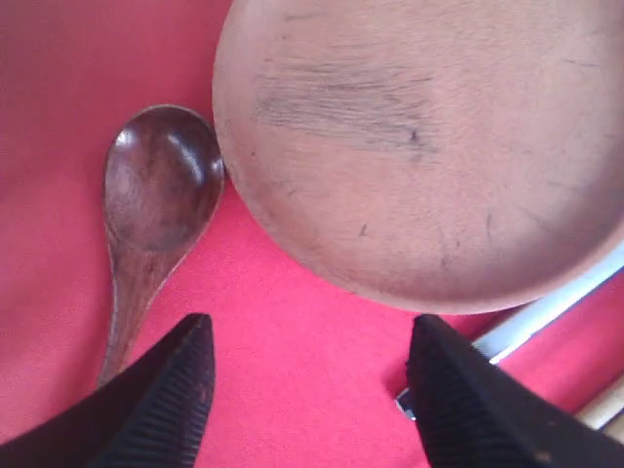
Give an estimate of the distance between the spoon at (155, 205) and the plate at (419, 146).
Roughly 9.4cm.

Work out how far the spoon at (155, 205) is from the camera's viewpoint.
Roughly 16.5cm.

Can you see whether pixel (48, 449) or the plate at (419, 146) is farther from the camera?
The plate at (419, 146).

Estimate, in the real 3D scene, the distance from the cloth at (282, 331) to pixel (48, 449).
Roughly 10.5cm.

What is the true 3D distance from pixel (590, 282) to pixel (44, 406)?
Roughly 18.9cm.

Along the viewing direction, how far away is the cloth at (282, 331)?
Roughly 16.5cm.

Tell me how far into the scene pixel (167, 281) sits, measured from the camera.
Roughly 16.7cm.

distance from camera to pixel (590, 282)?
Roughly 16.4cm.

